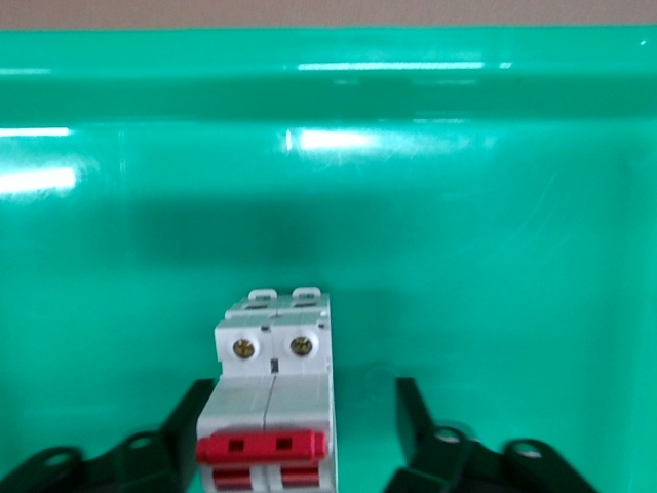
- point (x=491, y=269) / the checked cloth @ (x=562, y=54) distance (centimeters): Not in this picture
